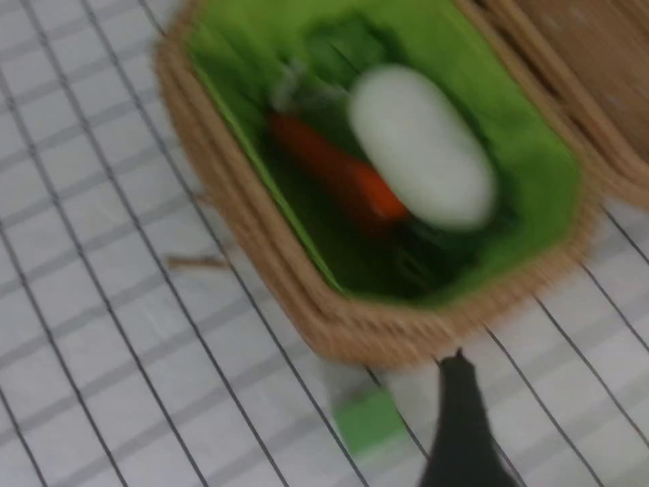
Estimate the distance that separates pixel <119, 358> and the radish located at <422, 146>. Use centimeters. 23.6 cm
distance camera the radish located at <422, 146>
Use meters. 0.359 m
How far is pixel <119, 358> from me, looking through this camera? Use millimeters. 406 mm
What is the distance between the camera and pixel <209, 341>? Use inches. 16.0 in
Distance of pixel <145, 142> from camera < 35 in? Yes
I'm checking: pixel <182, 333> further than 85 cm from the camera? No
